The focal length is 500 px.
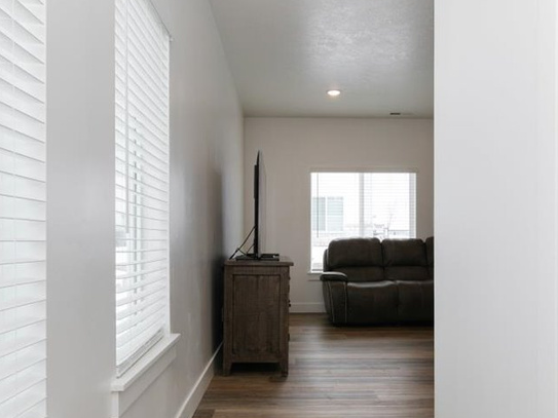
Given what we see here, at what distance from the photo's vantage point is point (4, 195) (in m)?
0.97

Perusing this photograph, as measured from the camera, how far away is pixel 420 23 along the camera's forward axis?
12.5 feet

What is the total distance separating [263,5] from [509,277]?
9.28 feet

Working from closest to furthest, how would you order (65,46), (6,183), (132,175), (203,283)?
1. (6,183)
2. (65,46)
3. (132,175)
4. (203,283)

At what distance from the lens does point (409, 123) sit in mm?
6914

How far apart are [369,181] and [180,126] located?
472cm

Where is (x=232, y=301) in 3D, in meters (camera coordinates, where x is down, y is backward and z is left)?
(0.69, -3.68, 0.34)

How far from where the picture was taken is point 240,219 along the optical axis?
19.4 feet

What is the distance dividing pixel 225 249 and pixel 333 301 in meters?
1.77

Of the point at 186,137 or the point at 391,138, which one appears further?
the point at 391,138

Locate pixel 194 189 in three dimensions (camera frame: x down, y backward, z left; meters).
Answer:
(-0.11, -3.00, 0.49)

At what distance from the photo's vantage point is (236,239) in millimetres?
5578

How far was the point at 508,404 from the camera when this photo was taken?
4.28ft

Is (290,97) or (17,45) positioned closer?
(17,45)

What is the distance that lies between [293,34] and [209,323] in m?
2.32

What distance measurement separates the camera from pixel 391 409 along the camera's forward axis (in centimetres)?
280

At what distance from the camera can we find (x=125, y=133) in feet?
5.77

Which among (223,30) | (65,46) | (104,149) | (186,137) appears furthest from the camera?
(223,30)

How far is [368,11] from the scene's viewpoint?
12.0 feet

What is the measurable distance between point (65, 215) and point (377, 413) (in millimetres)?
2171

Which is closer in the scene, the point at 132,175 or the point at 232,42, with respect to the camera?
the point at 132,175

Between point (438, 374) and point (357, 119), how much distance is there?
537 cm

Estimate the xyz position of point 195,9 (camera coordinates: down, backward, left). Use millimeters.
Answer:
(-1152, -3043, 480)
